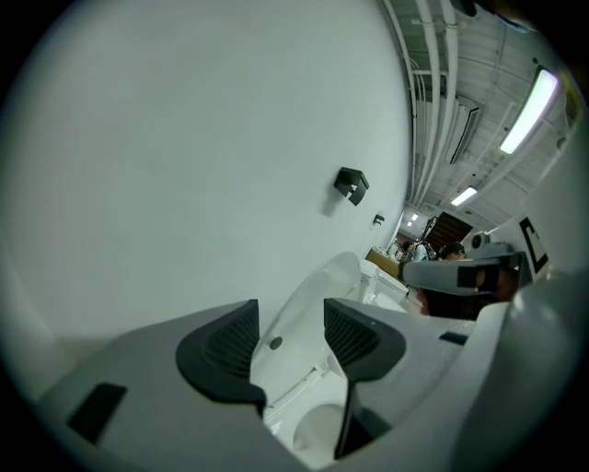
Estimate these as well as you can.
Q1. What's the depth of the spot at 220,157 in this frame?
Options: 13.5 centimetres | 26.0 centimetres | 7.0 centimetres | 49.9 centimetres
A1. 26.0 centimetres

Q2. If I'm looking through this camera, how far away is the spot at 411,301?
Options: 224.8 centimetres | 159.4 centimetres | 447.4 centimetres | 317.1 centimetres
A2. 224.8 centimetres

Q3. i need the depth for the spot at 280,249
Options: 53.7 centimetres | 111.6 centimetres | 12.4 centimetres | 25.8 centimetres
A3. 53.7 centimetres

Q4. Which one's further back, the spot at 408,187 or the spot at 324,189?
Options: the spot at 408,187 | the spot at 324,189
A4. the spot at 408,187

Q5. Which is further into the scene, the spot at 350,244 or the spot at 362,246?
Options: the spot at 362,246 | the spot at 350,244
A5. the spot at 362,246

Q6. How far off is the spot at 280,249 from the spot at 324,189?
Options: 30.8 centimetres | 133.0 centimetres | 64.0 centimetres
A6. 30.8 centimetres

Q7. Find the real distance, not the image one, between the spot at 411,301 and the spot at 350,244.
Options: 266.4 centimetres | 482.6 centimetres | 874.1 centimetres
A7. 266.4 centimetres

